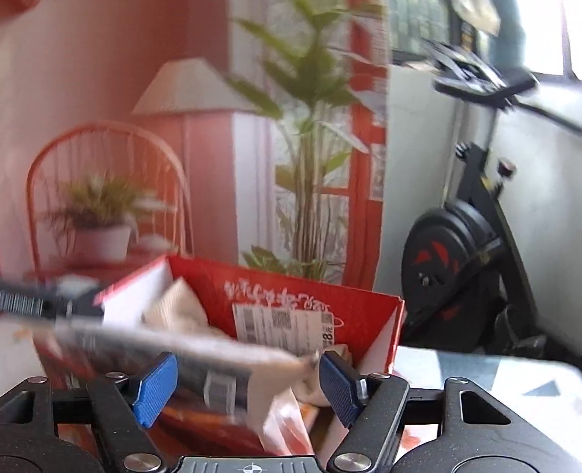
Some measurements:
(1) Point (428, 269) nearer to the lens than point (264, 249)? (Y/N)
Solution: N.
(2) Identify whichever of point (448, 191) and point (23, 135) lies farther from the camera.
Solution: point (448, 191)
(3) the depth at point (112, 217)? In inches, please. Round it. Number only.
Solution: 31
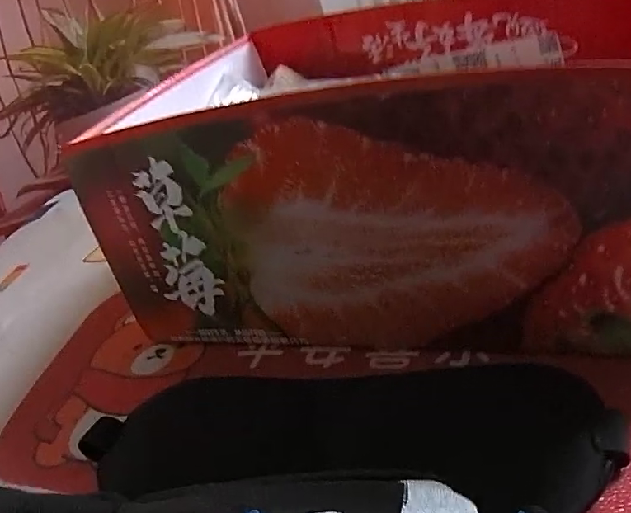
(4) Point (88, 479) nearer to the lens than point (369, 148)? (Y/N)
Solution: N.
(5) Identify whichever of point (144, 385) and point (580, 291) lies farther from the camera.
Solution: point (144, 385)
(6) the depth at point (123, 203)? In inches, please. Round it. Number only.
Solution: 12
